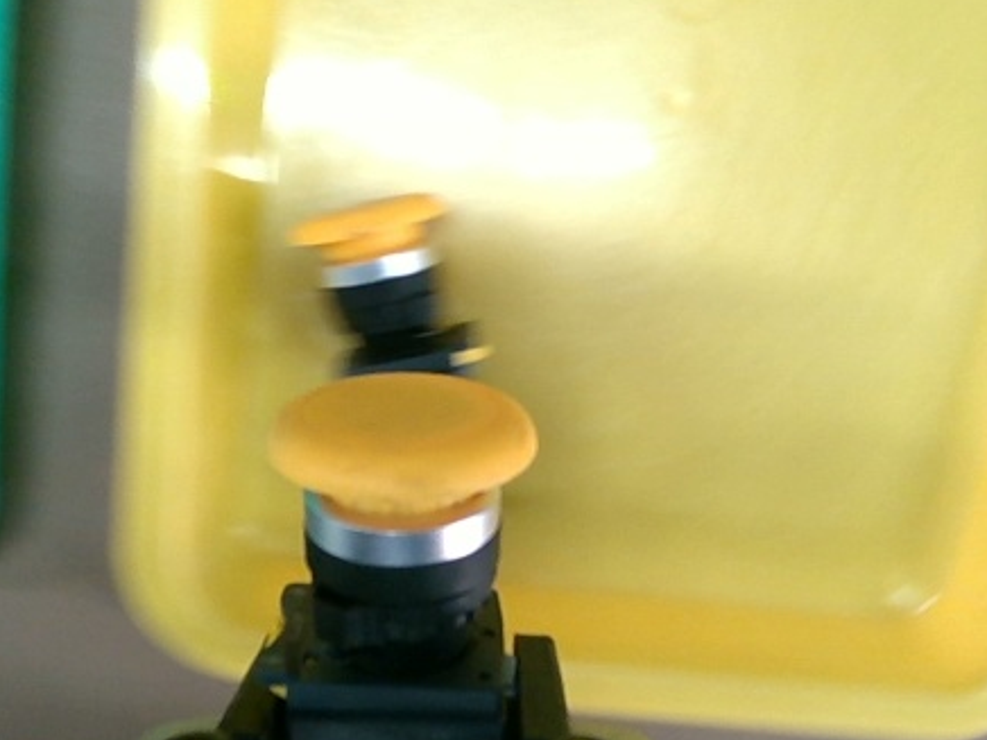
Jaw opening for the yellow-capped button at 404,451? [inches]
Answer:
1.6 inches.
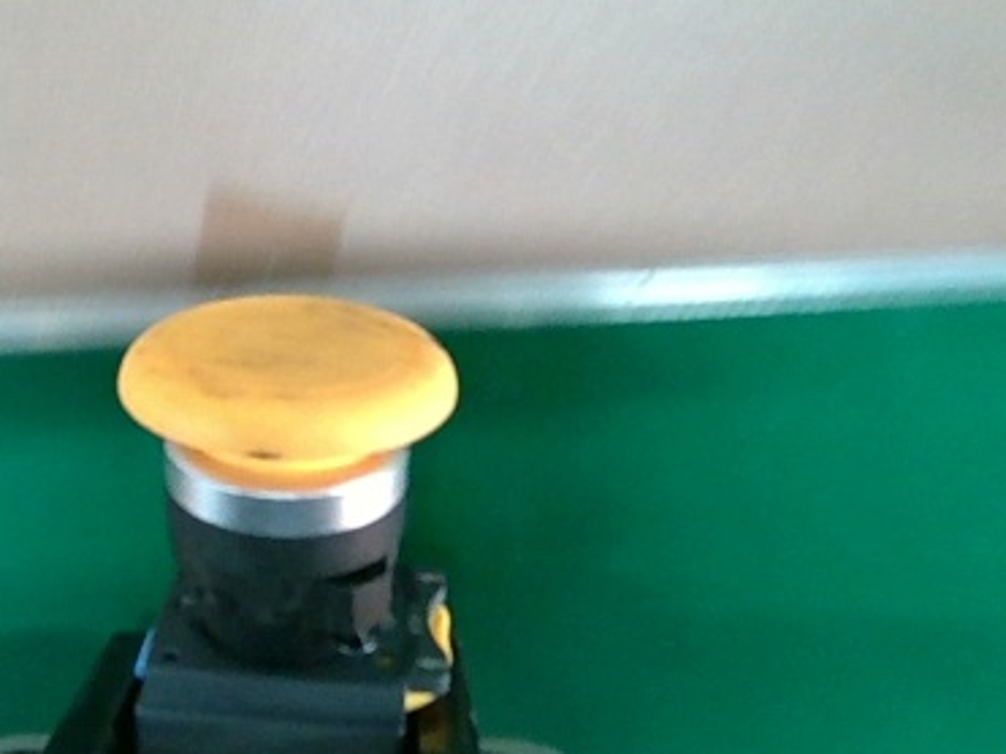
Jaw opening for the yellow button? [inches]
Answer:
1.6 inches.
